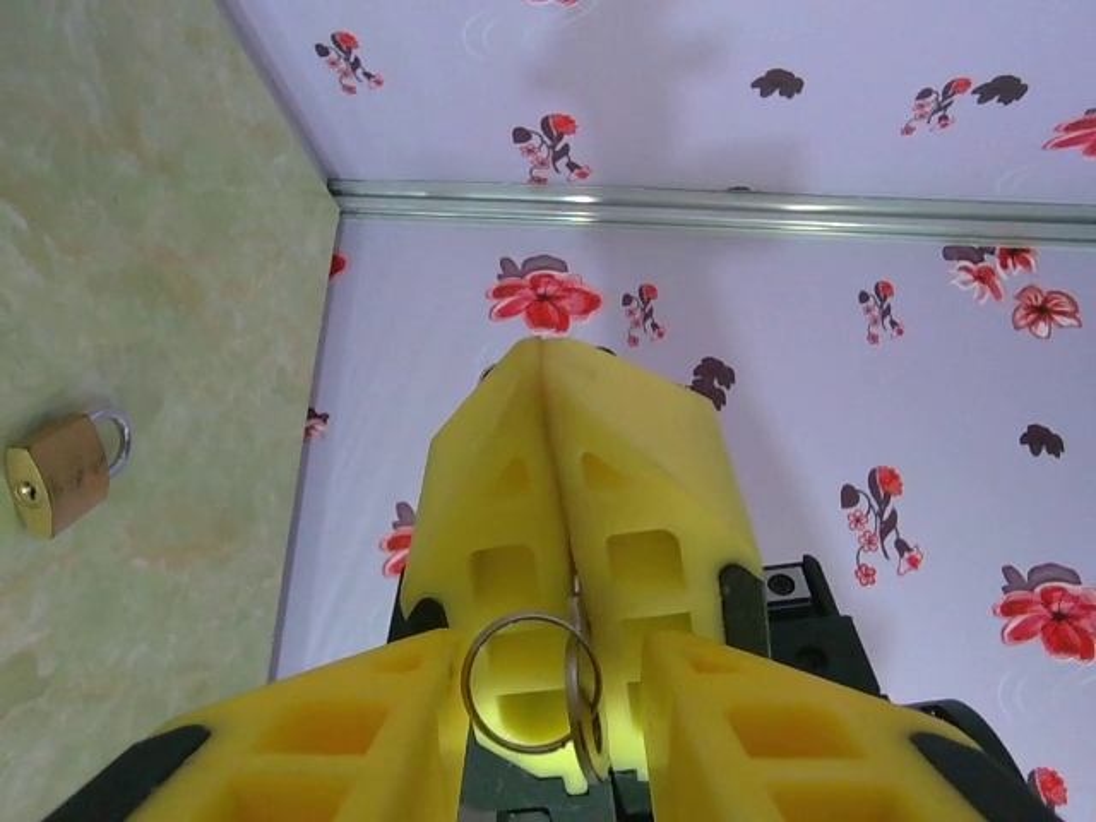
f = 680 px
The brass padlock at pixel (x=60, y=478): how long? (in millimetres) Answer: Approx. 73 millimetres.
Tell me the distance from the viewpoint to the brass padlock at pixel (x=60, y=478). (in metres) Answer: Approx. 0.310 metres.
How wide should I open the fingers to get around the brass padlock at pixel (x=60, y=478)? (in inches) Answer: Approx. 1.9 inches.
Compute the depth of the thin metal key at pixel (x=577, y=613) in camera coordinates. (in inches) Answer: Approx. 3.6 inches.
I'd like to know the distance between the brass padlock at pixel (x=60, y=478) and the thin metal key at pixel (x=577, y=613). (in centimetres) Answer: Approx. 31.8 centimetres.
